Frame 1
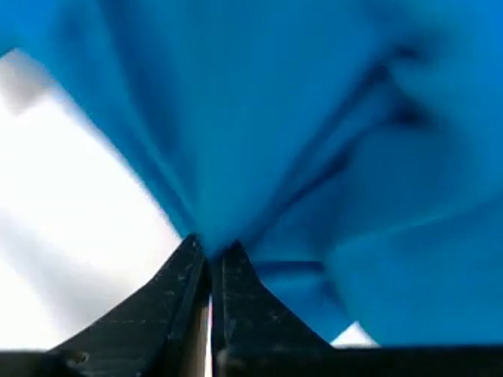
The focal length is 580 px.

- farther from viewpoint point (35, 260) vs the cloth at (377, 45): point (35, 260)
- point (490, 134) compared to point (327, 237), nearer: point (490, 134)
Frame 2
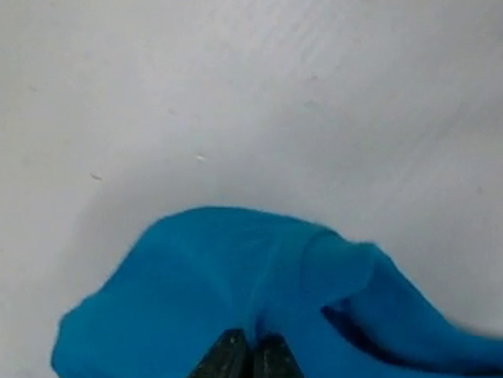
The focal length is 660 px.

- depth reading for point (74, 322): 23.4 cm
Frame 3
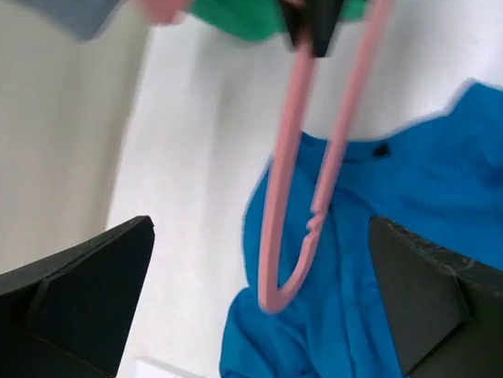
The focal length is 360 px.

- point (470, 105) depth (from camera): 31.4 cm
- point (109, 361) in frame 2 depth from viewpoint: 22.4 cm
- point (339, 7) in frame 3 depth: 16.2 cm
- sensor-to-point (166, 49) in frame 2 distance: 25.4 cm
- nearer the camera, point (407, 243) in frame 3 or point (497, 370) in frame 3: point (497, 370) in frame 3
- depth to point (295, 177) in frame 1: 15.0 cm
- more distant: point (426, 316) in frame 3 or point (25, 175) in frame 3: point (25, 175) in frame 3
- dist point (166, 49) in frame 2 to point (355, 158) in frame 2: 8.1 cm
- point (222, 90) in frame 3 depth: 56.1 cm
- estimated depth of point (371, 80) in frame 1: 14.7 cm
